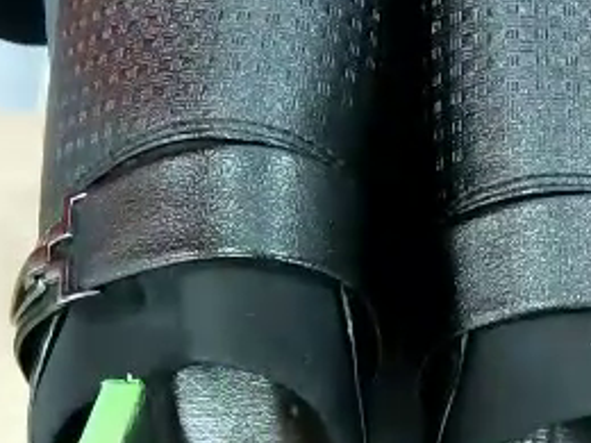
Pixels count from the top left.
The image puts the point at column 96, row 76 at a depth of 151 millimeters.
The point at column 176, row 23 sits 147 millimeters from the camera.
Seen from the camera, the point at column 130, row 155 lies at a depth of 132 millimeters.
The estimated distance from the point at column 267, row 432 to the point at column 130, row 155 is 49 millimeters.
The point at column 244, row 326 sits 117 millimeters from the camera.
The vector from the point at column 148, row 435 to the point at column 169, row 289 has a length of 23 millimeters.
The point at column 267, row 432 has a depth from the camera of 126 millimeters.
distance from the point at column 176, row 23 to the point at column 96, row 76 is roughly 18 millimeters
